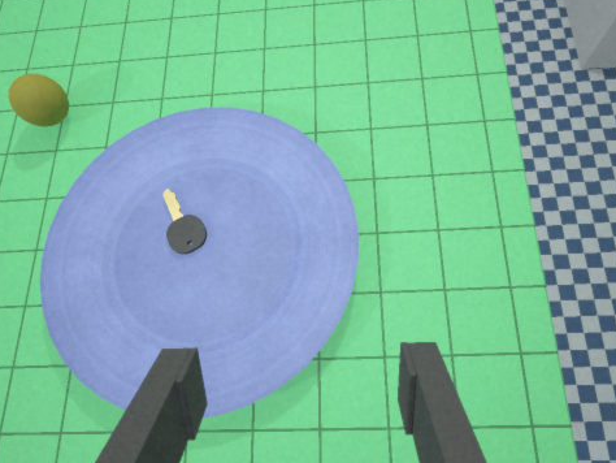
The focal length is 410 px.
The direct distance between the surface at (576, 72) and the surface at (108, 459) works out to 151.6 cm.
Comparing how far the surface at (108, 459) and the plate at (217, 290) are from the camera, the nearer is the surface at (108, 459).
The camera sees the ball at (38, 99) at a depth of 33.2 cm.
